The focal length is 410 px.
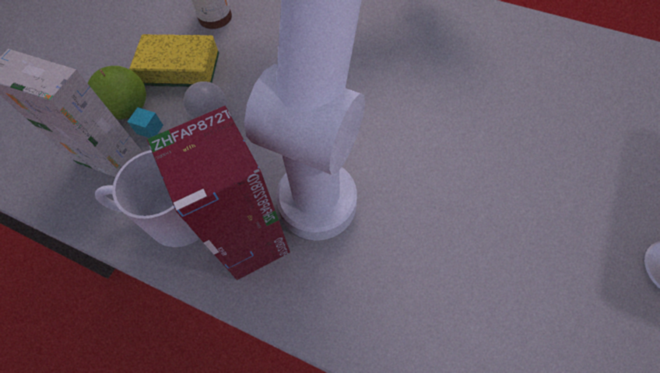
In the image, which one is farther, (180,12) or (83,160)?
(180,12)

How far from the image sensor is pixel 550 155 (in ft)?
1.785

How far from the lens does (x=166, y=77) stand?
0.599 m

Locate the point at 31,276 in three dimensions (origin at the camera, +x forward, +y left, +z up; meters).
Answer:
(1.411, 1.019, -0.307)

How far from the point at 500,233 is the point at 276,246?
26.6cm

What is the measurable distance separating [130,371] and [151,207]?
3.264 ft

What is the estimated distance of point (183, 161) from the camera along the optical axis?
0.324m

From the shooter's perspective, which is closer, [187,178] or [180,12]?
[187,178]

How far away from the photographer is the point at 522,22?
65.8 centimetres

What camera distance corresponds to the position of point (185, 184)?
315 millimetres

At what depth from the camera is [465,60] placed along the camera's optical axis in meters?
0.625

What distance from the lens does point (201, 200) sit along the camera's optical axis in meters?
0.310

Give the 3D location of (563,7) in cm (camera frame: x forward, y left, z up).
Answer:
(193.6, -109.5, 84.0)

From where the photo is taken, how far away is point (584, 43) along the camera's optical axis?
2.078ft

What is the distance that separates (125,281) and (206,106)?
3.574 ft

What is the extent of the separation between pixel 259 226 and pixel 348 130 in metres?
0.127
